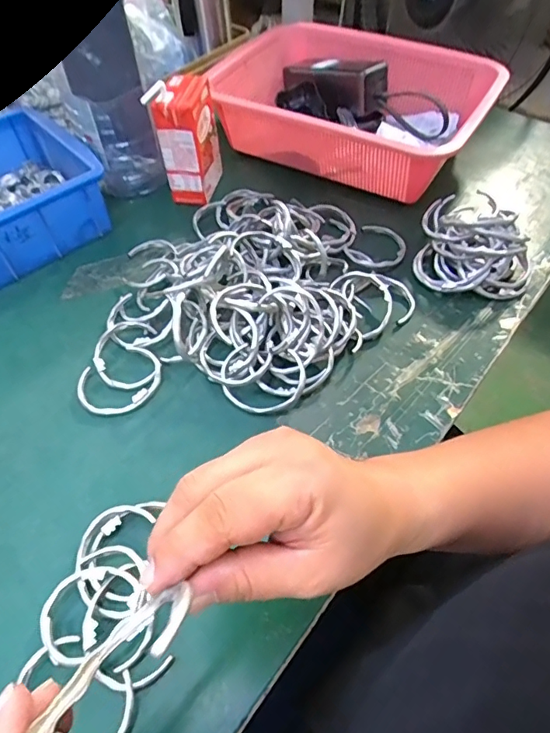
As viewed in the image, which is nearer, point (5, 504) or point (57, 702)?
point (57, 702)

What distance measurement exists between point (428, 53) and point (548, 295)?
1.027 m

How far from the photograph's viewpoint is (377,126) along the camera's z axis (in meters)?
0.558

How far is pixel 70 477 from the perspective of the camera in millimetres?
354

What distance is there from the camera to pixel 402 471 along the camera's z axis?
9.76 inches

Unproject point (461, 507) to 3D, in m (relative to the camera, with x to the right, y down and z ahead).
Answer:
(0.092, 0.070, 0.244)

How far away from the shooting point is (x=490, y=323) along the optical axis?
0.426 meters

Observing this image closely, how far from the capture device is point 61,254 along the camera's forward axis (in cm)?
49.1

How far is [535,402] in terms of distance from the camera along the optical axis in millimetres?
1168

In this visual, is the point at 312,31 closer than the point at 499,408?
Yes

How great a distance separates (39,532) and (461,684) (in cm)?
27.4

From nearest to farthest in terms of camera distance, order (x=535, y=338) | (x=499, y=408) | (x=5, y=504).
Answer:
(x=5, y=504) → (x=499, y=408) → (x=535, y=338)

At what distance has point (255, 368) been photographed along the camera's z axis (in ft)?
1.292

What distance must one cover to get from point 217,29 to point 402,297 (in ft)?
1.534

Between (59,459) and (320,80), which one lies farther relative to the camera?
(320,80)

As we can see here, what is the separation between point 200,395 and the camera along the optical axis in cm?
39.3

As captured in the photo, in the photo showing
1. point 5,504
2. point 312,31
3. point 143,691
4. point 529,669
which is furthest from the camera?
point 312,31

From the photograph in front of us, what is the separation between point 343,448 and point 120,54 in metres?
0.435

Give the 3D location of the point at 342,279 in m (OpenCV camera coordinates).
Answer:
(0.062, -0.079, 0.444)

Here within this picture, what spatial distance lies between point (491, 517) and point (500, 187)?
0.431 meters

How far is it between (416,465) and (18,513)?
0.272m

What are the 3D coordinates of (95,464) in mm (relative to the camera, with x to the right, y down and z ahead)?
(-131, 72, 358)

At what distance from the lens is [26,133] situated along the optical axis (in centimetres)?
54.5
